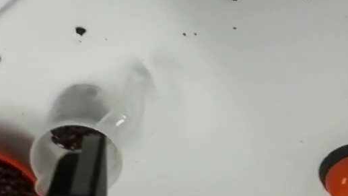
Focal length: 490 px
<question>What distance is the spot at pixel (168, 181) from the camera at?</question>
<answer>That's 0.571 m.</answer>
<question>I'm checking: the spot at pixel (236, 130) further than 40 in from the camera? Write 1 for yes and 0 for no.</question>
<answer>0</answer>
